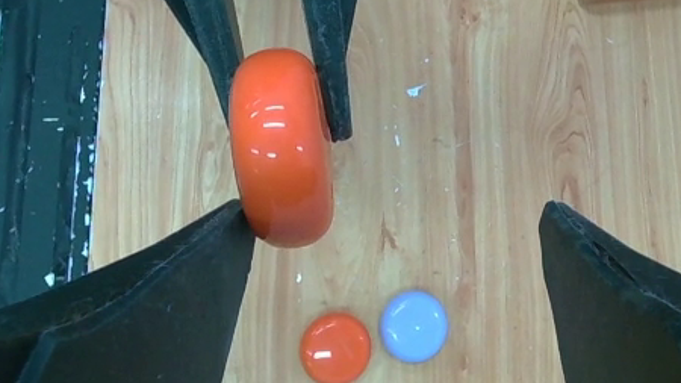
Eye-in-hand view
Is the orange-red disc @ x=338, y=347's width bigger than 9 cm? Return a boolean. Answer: false
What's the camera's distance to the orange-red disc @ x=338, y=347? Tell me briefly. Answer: It's roughly 40.2 cm from the lens.
